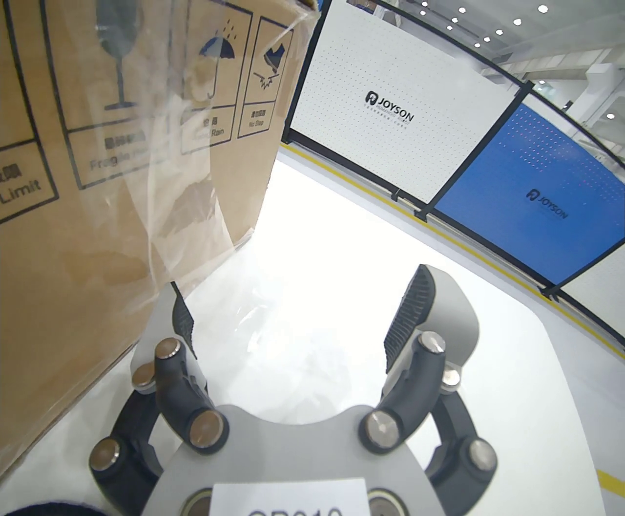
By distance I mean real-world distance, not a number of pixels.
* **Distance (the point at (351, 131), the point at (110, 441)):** 91 inches
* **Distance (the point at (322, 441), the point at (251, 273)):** 6 inches
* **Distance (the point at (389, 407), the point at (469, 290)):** 12 inches
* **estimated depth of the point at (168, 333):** 3 inches
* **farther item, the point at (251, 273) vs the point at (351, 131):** the point at (351, 131)
